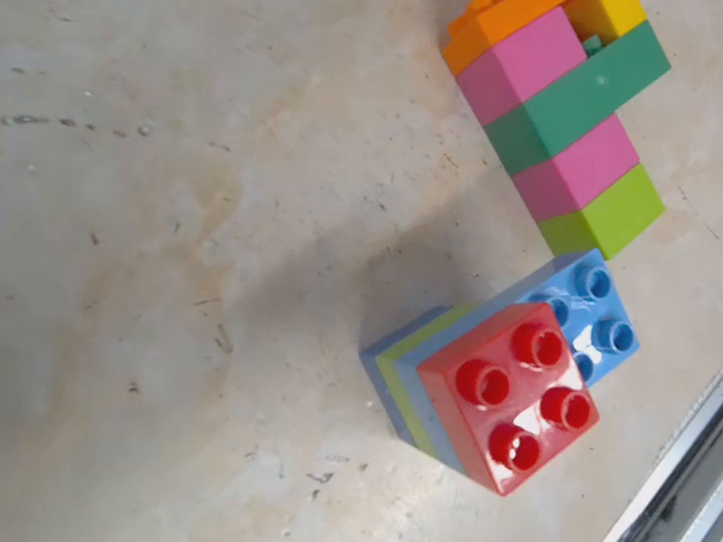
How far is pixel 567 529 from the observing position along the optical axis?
229 millimetres

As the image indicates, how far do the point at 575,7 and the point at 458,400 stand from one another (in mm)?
141

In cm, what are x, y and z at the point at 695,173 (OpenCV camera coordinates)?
(14.2, -3.8, 24.9)

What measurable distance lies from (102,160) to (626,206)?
0.522 feet

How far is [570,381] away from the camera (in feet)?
0.486

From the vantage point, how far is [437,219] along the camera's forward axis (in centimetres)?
21.9

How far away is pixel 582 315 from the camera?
17.1 cm

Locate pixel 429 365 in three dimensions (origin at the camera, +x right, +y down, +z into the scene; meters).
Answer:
(0.017, 0.021, 0.154)

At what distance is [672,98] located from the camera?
247 millimetres

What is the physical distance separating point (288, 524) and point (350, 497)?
0.76 inches

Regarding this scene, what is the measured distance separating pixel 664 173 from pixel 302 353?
6.23 inches

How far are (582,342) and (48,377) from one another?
142mm

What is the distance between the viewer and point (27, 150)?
191mm

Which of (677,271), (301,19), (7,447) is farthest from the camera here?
(677,271)

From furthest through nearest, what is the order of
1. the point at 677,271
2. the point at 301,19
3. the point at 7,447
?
the point at 677,271
the point at 301,19
the point at 7,447

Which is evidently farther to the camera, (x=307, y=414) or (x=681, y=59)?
(x=681, y=59)

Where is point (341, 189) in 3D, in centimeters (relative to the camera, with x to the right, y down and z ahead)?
(-0.4, -2.4, 21.1)

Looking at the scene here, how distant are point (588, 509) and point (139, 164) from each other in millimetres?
186

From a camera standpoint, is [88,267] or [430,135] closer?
[88,267]

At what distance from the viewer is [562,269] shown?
169 millimetres

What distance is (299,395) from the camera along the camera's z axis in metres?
0.206

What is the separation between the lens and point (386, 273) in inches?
8.44

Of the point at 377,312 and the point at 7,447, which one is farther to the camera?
the point at 377,312
